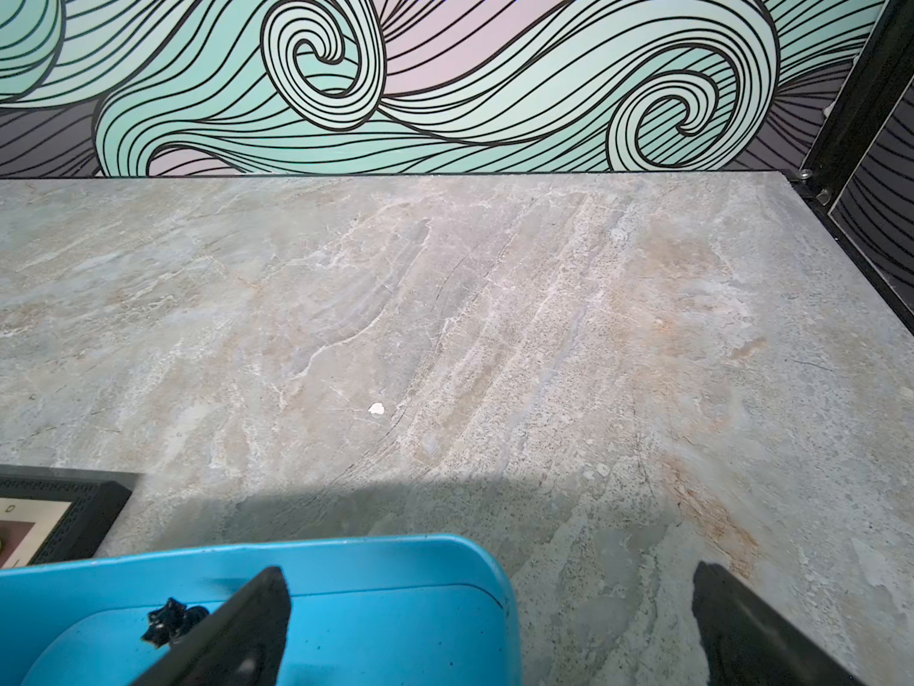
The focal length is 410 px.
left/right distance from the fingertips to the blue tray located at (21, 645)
Estimate: 16.4 centimeters to the left.

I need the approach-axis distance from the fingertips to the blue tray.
Looks like 2.6 centimeters.

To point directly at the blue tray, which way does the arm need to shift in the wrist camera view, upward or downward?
Go down to aim at the blue tray.

